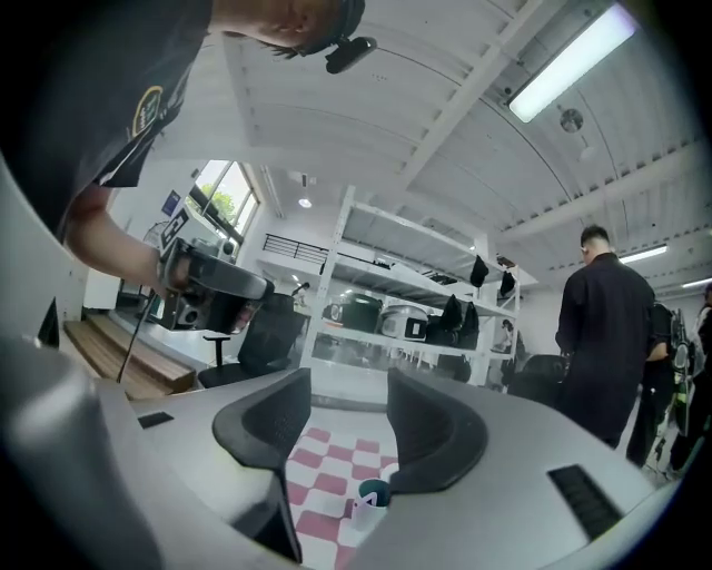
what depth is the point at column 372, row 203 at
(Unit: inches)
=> It's about 81.1 in away.
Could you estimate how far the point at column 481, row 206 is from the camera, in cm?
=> It's roughly 185.5 cm from the lens.
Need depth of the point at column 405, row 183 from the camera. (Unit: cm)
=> It's 168.0 cm away.
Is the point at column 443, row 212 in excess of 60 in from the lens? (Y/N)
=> Y
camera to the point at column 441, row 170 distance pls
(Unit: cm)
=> About 156.8 cm.
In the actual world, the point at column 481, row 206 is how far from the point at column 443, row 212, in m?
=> Somewhere around 0.543 m.
